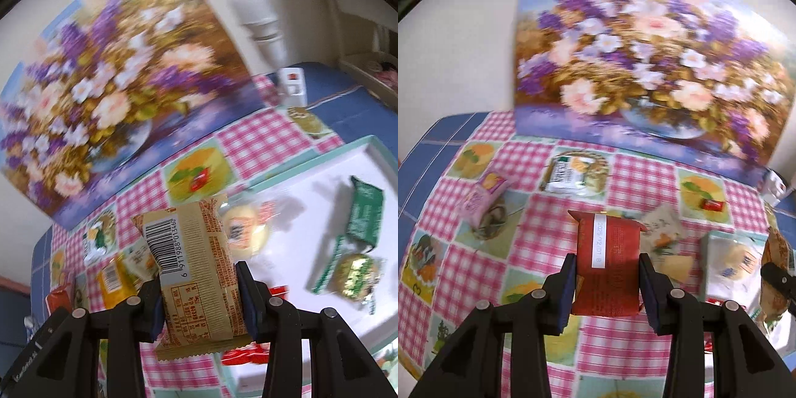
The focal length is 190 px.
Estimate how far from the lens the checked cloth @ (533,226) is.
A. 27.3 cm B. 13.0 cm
A

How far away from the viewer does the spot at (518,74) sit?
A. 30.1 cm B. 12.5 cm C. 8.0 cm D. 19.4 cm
A

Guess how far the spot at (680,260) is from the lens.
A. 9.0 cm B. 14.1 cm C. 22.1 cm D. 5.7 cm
C

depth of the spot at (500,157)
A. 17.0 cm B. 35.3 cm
B

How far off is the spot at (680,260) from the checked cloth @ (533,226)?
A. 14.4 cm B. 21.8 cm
B

